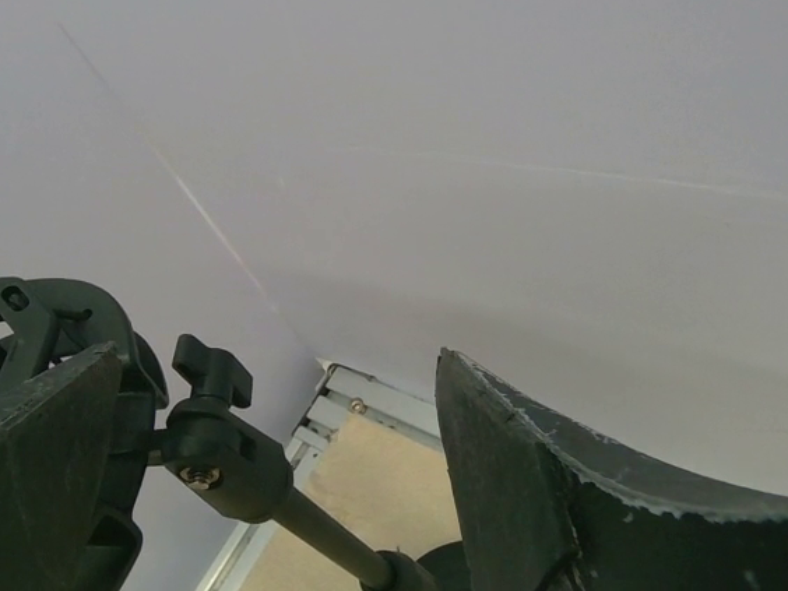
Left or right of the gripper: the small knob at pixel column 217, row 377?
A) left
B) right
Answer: A)
